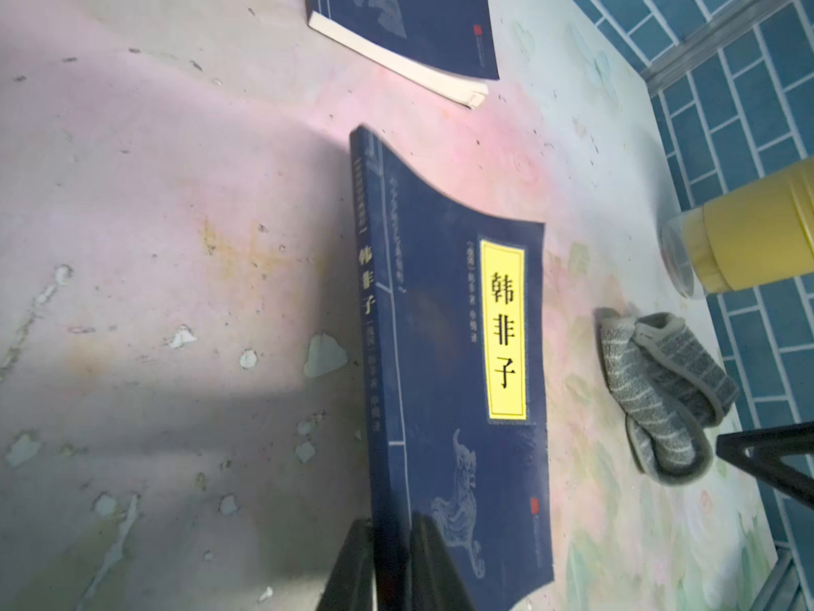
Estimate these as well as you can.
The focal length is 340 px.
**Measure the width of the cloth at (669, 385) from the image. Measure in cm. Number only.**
8.9

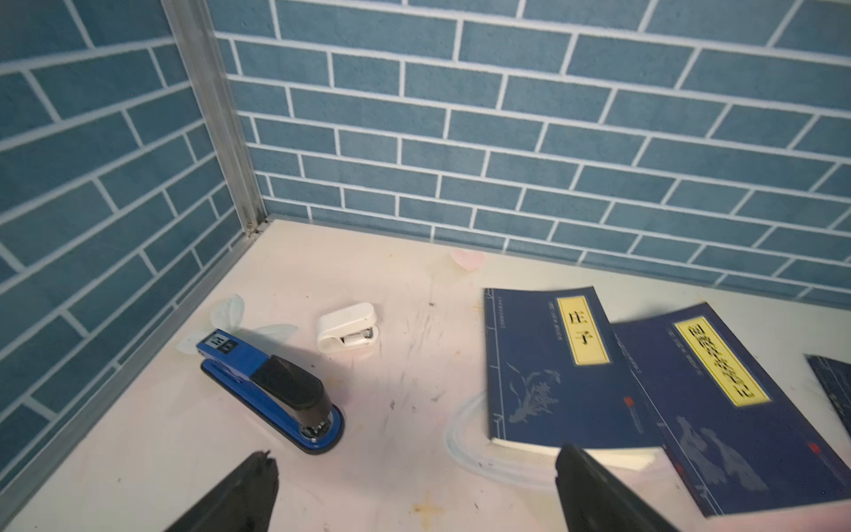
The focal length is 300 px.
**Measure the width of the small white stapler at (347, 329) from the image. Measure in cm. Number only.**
5.9

